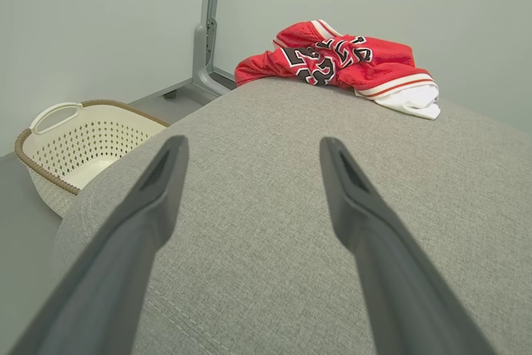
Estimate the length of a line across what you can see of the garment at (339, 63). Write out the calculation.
Physical size ≈ 23.3 cm
Endpoints: (268, 51), (434, 80)
Apparent size = √((434 - 268)² + (80 - 51)²) = 169 px
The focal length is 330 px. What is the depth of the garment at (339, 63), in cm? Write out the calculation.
Depth = focal length × physical size / apparent size = 330 × 23.3 / 169 = 45.5 cm
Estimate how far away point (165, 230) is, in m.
0.083
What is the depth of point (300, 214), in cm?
27.2
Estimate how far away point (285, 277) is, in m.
0.233
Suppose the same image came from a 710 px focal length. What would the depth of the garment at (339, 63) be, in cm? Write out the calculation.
Depth = focal length × physical size / apparent size = 710 × 23.3 / 169 = 97.9 cm
